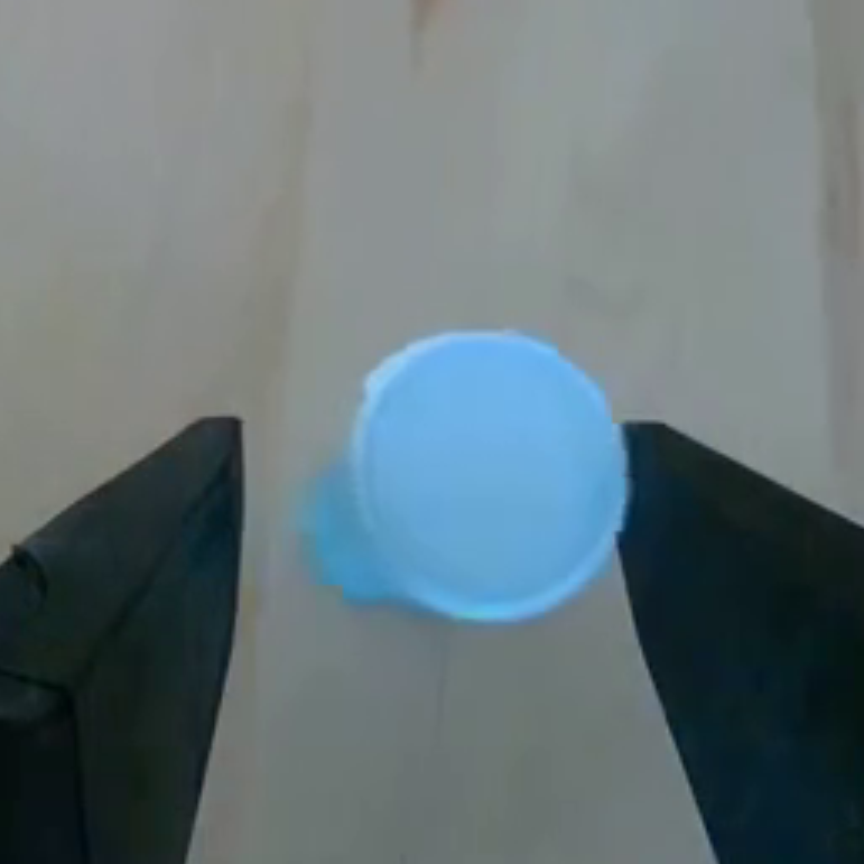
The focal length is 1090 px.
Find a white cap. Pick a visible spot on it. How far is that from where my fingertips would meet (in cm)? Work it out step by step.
Where the fingertips would meet: pixel (451, 475), depth ≈ 11.0 cm
White cap: pixel (489, 448), depth ≈ 10.2 cm
Forward = object depth - fingertip depth = 10.2 - 11.0 = -0.8 cm
Right of the fingertips ≈ 0.3 cm
Down from the fingertips ≈ -0.4 cm
Straight-line distance = √(forward² + right² + down²) = √((-0.8)² + 0.3² + (-0.4)²) = 0.9 cm
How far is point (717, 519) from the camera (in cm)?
8.4
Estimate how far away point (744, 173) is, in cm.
19.5
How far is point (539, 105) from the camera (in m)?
0.192
